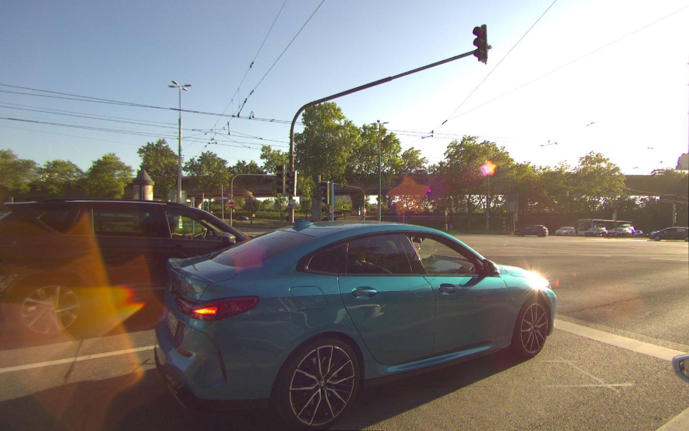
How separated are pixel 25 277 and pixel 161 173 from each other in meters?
73.5

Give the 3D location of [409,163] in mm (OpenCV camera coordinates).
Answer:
(13358, -11183, 75651)

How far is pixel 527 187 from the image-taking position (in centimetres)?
6631

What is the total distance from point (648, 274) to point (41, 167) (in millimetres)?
103708

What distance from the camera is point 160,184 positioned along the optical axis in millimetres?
69904

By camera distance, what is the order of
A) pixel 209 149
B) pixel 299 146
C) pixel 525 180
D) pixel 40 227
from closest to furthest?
pixel 40 227
pixel 299 146
pixel 525 180
pixel 209 149

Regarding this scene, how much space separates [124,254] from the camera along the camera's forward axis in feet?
15.1

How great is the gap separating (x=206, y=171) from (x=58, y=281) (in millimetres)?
79160

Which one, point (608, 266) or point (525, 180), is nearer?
point (608, 266)

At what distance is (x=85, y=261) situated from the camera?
172 inches

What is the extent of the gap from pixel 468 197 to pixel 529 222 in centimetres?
1746

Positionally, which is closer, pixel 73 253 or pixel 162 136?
pixel 73 253

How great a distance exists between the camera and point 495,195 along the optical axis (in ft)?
237

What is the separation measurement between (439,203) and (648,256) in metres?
64.8

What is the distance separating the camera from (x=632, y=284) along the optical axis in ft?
27.9

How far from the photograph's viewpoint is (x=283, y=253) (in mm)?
2591

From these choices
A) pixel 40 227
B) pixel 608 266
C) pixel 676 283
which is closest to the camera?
pixel 40 227

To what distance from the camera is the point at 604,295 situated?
23.4ft

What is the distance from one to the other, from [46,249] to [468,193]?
2714 inches

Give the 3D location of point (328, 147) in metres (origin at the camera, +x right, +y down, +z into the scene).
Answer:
(-2.49, -8.86, 46.04)

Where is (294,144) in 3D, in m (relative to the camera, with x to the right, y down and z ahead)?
(-7.48, -10.11, 50.49)

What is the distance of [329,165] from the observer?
58.0 m

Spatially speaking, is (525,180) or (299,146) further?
(525,180)
